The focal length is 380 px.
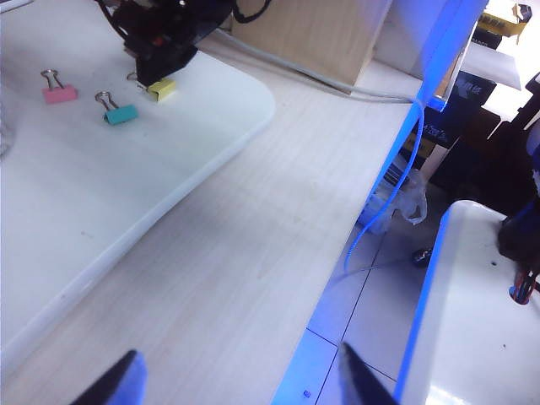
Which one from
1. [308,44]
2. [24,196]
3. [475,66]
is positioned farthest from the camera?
[475,66]

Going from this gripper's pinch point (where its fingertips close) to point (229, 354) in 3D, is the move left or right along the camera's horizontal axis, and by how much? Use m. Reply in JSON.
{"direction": "left", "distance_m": 0.028}

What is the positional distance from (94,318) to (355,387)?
279mm

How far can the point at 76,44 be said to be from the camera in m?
0.41

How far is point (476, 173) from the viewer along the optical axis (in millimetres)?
1550

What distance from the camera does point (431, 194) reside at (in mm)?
1588

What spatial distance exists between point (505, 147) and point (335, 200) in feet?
4.22

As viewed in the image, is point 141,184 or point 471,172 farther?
point 471,172

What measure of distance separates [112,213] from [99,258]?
39mm

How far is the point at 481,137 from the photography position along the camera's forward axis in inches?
59.26

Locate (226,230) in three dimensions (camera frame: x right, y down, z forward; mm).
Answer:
(-50, 26, 374)

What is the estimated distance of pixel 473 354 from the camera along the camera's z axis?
13.08 inches

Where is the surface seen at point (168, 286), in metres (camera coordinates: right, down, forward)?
(-0.093, 0.071, 0.329)

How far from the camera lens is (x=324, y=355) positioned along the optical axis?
108.4 cm

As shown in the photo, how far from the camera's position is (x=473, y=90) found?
3.801 feet

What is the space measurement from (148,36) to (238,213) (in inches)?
7.04

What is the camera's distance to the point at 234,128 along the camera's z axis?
0.38 m

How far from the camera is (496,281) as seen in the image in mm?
384

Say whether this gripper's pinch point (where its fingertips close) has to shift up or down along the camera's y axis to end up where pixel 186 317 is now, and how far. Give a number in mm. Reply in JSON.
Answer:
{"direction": "down", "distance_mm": 56}

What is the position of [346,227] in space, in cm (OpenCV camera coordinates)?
(7.4, 2.5, 40.7)

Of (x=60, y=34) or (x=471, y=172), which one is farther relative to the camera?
(x=471, y=172)

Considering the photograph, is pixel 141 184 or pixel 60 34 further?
pixel 60 34

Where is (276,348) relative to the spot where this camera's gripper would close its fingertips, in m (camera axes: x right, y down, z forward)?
(0.009, 0.081, 0.221)

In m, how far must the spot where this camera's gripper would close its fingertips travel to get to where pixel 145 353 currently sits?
0.23

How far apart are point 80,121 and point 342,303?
3.298 feet

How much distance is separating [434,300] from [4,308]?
1.137ft

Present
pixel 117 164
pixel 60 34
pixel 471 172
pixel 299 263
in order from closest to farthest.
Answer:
pixel 117 164 < pixel 299 263 < pixel 60 34 < pixel 471 172
